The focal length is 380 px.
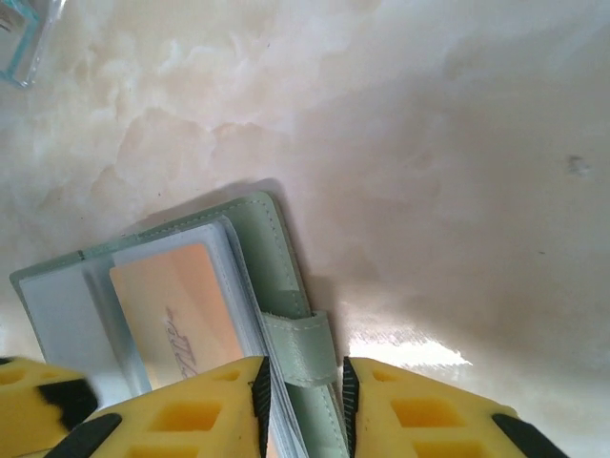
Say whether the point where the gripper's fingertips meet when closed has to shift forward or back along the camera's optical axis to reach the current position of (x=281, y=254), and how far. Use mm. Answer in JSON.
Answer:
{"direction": "forward", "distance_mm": 24}

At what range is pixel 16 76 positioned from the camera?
0.159m

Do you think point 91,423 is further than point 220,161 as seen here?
No

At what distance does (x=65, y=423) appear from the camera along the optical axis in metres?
0.134

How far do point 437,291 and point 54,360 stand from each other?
0.181 m

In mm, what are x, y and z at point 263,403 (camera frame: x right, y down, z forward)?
(-10, 41, 91)

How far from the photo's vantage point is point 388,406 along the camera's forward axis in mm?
66

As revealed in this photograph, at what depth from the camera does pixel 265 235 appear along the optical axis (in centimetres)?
11.8

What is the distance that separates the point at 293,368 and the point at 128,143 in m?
0.102

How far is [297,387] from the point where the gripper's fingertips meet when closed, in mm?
32

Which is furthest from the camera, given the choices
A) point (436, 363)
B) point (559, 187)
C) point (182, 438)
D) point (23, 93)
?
point (23, 93)

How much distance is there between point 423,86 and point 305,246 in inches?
2.20

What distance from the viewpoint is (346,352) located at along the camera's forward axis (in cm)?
11.9

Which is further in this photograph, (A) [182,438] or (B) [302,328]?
(B) [302,328]

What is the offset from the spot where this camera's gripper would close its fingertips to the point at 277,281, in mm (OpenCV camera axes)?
(-9, -20, 26)

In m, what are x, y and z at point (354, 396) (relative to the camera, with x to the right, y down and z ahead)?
(0.011, 0.036, 0.084)

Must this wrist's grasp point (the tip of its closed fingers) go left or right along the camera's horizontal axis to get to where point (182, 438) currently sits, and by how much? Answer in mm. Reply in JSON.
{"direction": "left", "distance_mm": 20}

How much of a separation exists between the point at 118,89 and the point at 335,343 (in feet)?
0.391

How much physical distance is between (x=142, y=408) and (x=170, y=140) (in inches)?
3.68

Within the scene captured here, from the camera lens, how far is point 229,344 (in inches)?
4.67

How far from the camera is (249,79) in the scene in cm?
11.3

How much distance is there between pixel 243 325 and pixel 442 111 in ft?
0.270

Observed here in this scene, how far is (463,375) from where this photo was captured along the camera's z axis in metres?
0.104

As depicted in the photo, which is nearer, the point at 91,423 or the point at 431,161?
the point at 91,423

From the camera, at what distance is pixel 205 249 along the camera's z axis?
0.114 metres

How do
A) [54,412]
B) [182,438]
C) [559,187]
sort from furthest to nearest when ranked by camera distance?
[54,412], [559,187], [182,438]

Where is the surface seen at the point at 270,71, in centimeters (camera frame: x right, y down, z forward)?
(-1.0, -4.8, 11.0)
